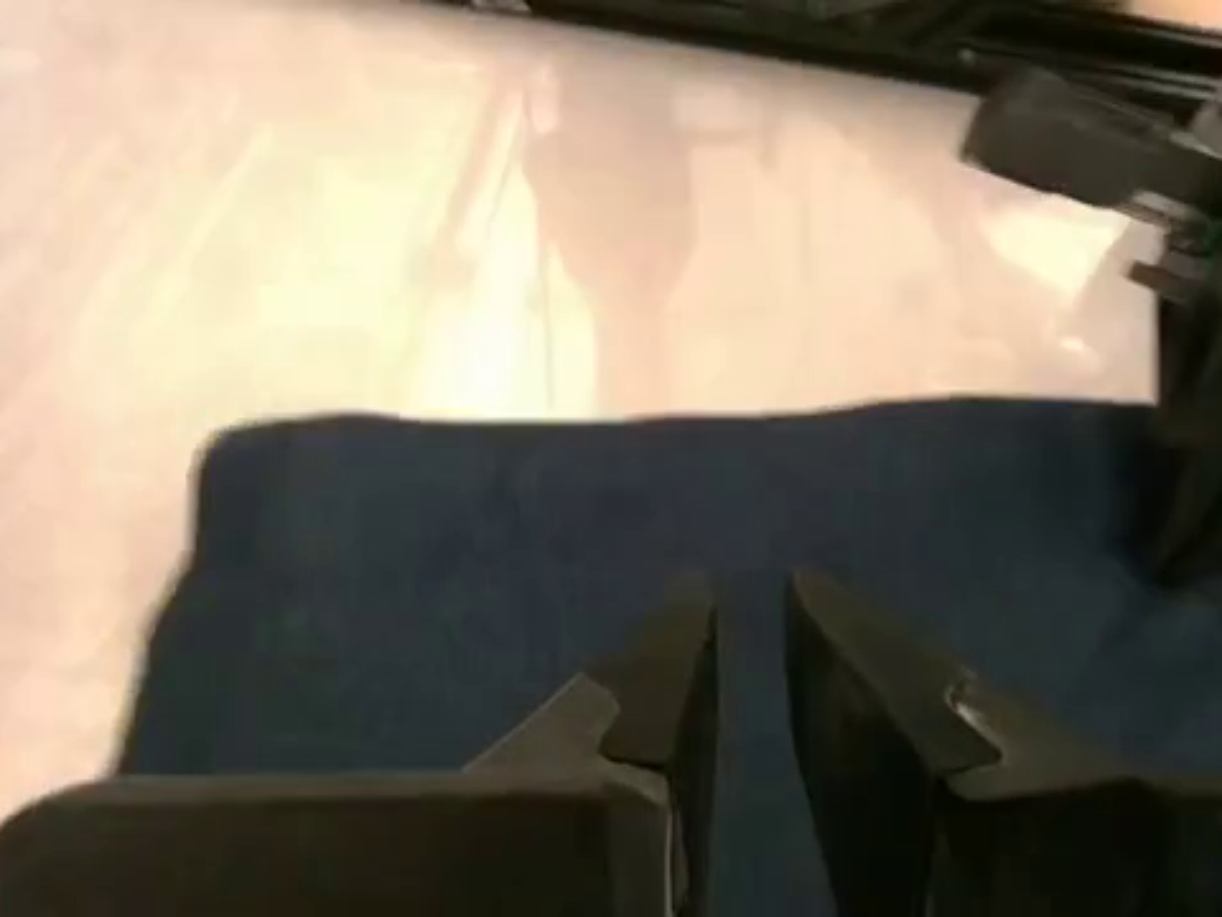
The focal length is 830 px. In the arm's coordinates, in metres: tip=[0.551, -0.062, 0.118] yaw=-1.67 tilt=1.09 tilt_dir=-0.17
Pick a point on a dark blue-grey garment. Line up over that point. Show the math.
Dark blue-grey garment: pixel (428, 561)
Where the gripper would land: (649, 867)
Error right in the image: about -0.063 m
Error up in the image: about 0.072 m
Image right, in the arm's axes = (cos(yaw), sin(yaw)) = (cos(-1.67), sin(-1.67)) = (-0.099, -0.995)
Image up, in the arm's axes = (-sin(yaw), cos(yaw)) = (0.995, -0.099)
Move = error right * image right + error up * image up = -0.063 * (-0.099, -0.995) + 0.072 * (0.995, -0.099) = (0.078, 0.056) m
New position = tip + move = (0.551, -0.062) + (0.078, 0.056) = (0.629, -0.006) m
Distance to move = sqrt(0.078^2 + 0.056^2) = 0.096 m
Lined up already (within 0.02 m)? 0.096 >= 0.02, so no
